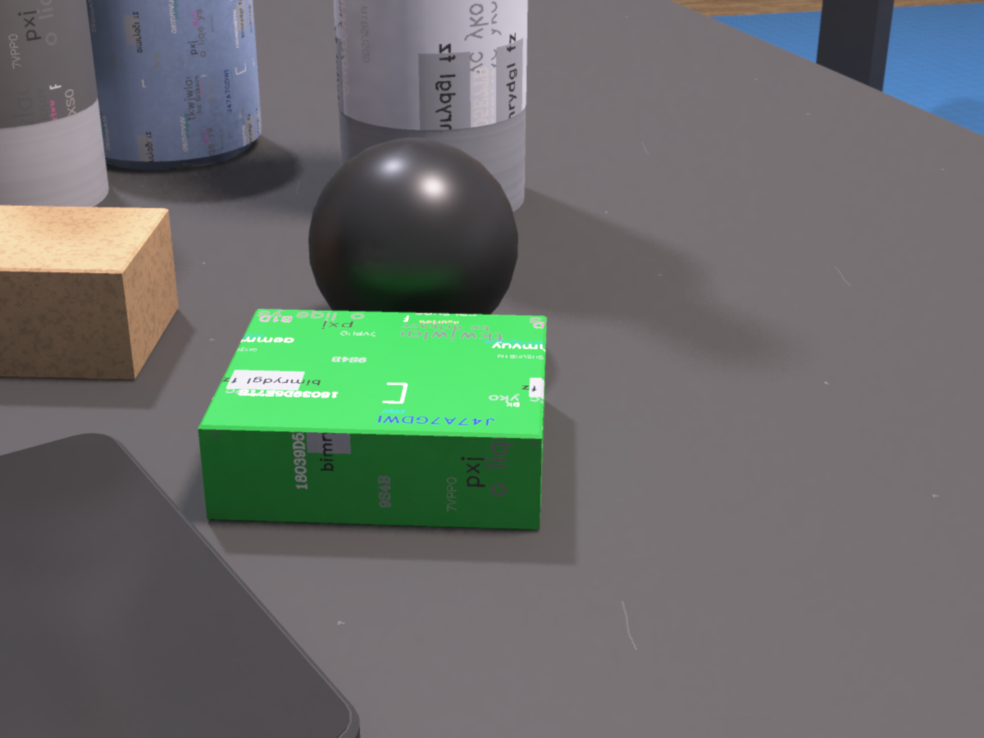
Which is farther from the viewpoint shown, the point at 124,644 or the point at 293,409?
the point at 293,409

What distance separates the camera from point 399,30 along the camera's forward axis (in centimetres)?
52.3

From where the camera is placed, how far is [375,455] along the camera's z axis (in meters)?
0.35

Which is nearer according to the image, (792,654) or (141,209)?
(792,654)

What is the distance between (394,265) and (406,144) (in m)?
0.04

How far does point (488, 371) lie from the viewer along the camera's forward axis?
380mm

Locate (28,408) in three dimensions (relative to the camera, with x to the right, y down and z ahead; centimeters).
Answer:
(-13.8, 1.2, 41.9)

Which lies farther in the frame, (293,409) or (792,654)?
(293,409)

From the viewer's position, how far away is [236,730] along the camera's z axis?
0.28 metres

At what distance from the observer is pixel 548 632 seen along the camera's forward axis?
1.057 feet

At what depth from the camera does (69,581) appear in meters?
0.33

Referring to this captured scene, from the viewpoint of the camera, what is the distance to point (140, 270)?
43.8 centimetres

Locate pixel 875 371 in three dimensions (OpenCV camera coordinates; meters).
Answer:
(0.121, 0.001, 0.444)

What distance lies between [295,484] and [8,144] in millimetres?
257

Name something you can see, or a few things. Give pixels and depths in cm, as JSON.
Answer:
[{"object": "ball", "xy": [413, 232], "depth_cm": 41.6}]

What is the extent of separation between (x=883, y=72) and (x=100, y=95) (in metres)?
2.28

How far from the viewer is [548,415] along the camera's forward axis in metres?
0.42

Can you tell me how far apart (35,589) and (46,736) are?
52 millimetres
